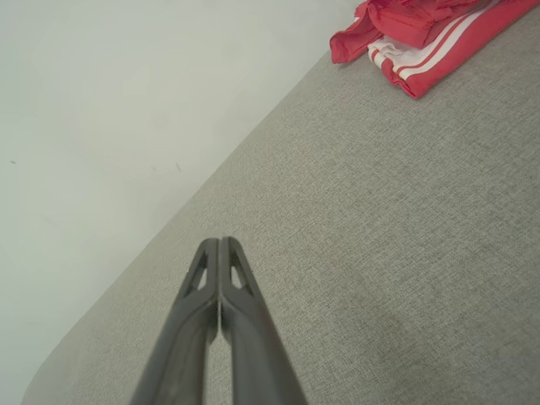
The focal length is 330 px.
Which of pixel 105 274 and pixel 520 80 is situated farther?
pixel 105 274

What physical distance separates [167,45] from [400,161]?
462 mm

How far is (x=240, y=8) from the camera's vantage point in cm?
54.9

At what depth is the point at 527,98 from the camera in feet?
0.666

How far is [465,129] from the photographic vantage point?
21.8 centimetres

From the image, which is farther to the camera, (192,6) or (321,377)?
(192,6)

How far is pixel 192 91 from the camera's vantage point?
1.900ft

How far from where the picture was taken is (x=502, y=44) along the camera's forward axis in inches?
9.59

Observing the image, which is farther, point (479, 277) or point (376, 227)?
point (376, 227)

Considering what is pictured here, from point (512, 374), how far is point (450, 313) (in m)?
0.034

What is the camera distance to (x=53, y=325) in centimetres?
69.8

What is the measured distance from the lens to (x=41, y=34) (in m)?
0.492

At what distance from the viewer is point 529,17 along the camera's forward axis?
24.2cm

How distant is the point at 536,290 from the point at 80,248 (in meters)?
0.718

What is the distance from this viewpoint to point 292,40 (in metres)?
0.586

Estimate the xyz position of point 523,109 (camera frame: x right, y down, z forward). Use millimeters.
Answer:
(141, -51, 200)

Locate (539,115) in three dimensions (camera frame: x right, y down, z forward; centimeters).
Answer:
(14.4, -4.6, 19.1)

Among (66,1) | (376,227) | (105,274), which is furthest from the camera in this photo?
(105,274)

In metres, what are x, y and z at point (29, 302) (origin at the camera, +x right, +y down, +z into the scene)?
(-0.553, 0.227, 0.661)

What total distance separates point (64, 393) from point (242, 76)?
0.570 metres

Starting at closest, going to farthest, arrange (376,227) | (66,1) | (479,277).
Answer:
1. (479,277)
2. (376,227)
3. (66,1)

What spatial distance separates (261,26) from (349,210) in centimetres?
44.7
